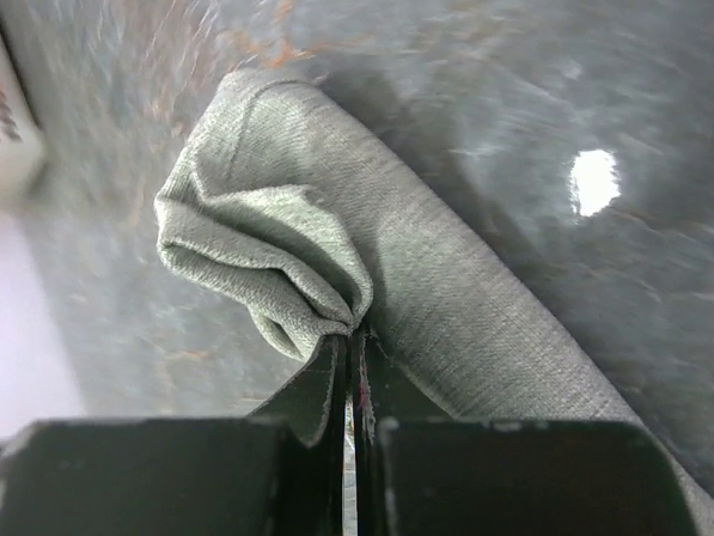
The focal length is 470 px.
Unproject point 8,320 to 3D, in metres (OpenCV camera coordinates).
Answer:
(-0.400, 0.060, 0.532)

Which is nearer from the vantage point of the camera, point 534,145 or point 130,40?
point 534,145

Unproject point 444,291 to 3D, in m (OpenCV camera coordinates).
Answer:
(0.023, 0.006, 0.123)

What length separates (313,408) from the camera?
8.3 centimetres

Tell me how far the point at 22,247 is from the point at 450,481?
616mm

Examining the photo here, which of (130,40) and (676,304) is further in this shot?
(130,40)

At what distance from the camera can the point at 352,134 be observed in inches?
5.26

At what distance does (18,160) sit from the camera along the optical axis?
13.65 inches

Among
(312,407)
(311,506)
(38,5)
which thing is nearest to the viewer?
(311,506)

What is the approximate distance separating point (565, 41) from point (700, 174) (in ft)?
0.13

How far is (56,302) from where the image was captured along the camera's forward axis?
473 millimetres

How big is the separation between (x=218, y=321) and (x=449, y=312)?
6.11 inches

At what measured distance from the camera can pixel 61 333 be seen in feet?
1.64

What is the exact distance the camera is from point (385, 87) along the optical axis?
0.14 meters

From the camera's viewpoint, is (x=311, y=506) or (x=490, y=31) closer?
(x=311, y=506)

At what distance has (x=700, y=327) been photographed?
0.320 feet

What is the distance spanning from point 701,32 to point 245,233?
4.58 inches

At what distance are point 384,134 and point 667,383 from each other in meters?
0.10

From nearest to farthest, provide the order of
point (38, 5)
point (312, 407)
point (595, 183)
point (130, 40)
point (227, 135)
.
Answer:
point (312, 407)
point (595, 183)
point (227, 135)
point (130, 40)
point (38, 5)

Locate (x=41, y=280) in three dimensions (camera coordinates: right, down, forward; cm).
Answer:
(-33.9, 1.4, 49.8)

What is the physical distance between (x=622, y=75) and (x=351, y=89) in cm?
7.6

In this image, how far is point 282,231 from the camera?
13.6cm

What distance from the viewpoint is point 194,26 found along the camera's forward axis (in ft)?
0.62
